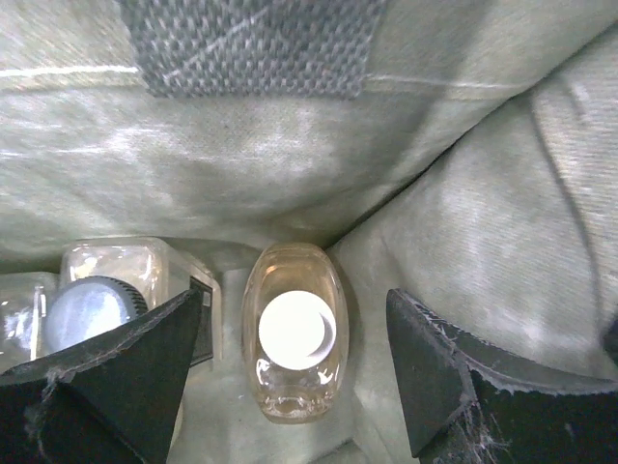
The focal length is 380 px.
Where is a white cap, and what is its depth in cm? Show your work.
Location: (294, 334)
Opposite edges: (276, 296), (318, 364)
Span in the image = sqrt((318 - 276)^2 + (364 - 296)^2) = 80 px
True span: about 3.1 cm
Distance from the camera = focal length * true span / span in the image = 380 * 3.1 / 80 = 14.7 cm
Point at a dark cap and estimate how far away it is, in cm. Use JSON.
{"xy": [106, 290], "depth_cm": 14.4}
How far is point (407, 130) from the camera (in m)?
0.100
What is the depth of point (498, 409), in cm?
6.2
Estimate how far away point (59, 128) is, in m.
0.096
